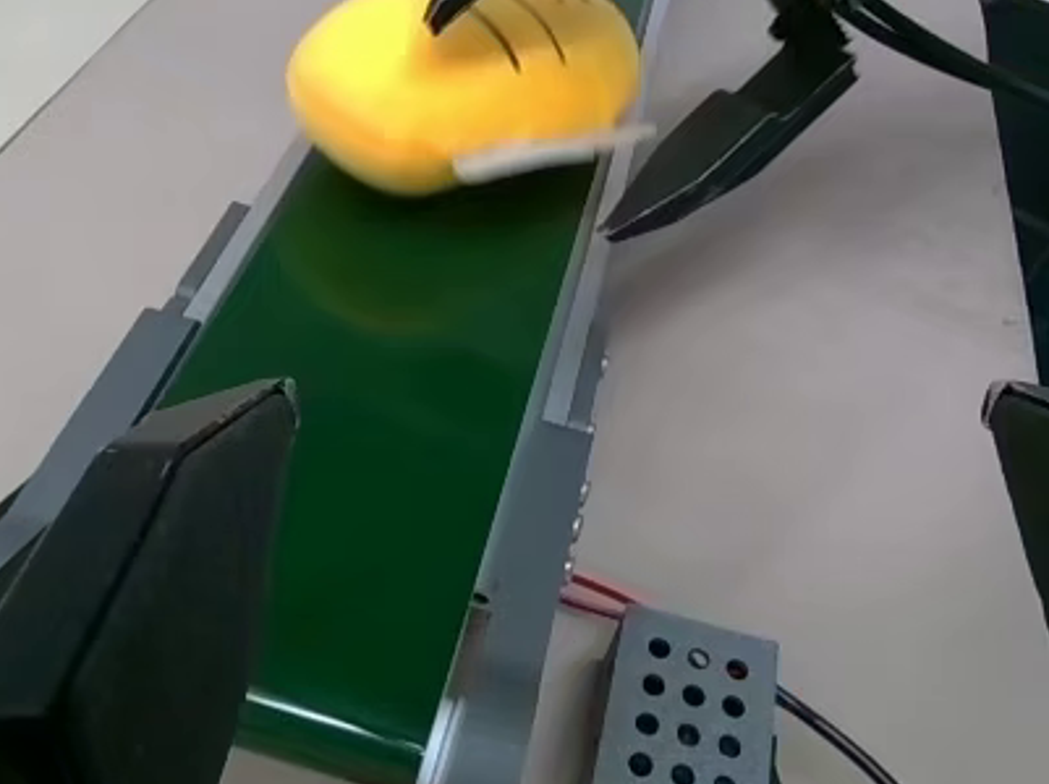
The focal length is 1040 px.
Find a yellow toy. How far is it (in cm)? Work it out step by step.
Position in the image: (527, 84)
Edges: (296, 112), (630, 39)
Span in the image = √((630 − 296)² + (112 − 39)²) = 342 px
Real span ≈ 9.1 cm
Depth = focal length × real span ÷ span in the image = 1040 × 9.1 ÷ 342 = 27.7 cm
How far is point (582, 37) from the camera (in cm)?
27.0
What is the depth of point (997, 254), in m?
0.412
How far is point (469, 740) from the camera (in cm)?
18.4
